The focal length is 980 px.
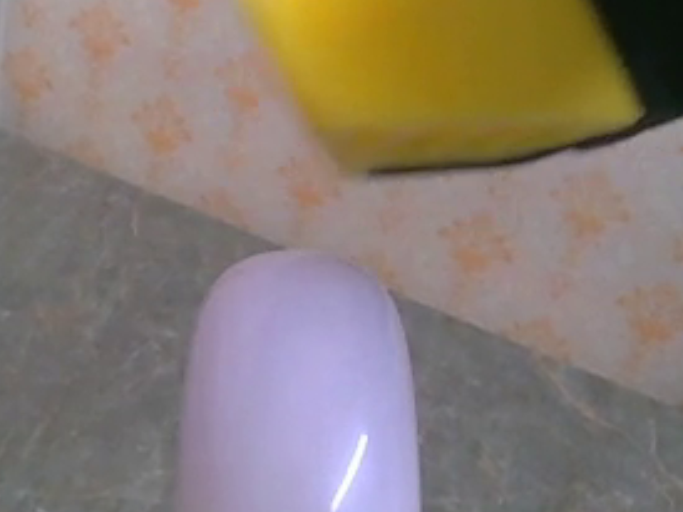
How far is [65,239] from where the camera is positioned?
686 mm

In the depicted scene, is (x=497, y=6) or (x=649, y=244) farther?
(x=649, y=244)

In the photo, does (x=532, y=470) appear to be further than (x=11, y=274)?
No

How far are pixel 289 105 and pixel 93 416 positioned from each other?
0.337 m

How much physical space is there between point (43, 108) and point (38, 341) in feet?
1.166

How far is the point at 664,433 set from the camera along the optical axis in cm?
65.0

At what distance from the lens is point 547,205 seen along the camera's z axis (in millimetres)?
726

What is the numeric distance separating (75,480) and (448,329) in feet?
1.029

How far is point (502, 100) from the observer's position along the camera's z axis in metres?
0.116

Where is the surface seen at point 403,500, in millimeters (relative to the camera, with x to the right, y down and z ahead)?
(5, 19, 75)

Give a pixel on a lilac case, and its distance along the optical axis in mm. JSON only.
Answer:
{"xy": [299, 490], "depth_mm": 71}

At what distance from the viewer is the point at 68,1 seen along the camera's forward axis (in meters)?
0.819

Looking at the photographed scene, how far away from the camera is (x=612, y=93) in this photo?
0.131 metres

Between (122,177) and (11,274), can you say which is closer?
(11,274)

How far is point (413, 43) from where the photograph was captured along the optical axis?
0.108 metres

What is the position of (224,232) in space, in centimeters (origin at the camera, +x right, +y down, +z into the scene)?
(-9.1, -1.8, 75.5)

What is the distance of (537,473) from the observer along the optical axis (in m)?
0.580

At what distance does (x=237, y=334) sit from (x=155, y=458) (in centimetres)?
45.0
